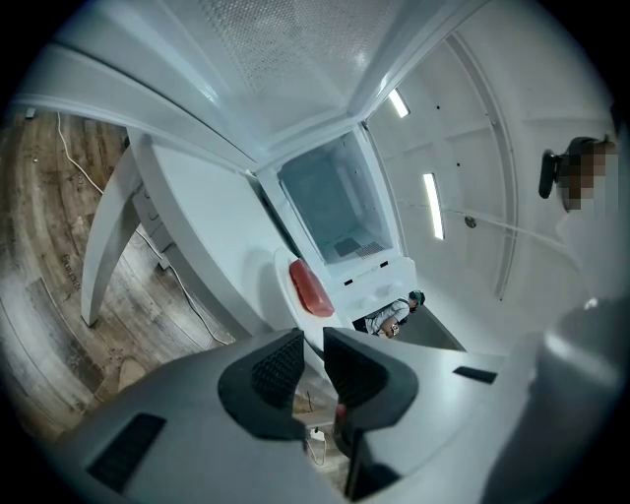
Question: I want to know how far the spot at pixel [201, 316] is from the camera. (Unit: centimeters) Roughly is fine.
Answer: approx. 70 cm

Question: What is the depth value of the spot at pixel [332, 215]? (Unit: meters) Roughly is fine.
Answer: approx. 0.54 m

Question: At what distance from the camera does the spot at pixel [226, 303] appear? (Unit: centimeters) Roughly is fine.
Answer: approx. 10 cm

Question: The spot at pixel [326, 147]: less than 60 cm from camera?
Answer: yes

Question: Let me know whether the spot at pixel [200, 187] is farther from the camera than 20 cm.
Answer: no

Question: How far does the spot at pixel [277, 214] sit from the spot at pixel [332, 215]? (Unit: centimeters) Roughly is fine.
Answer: approx. 29 cm

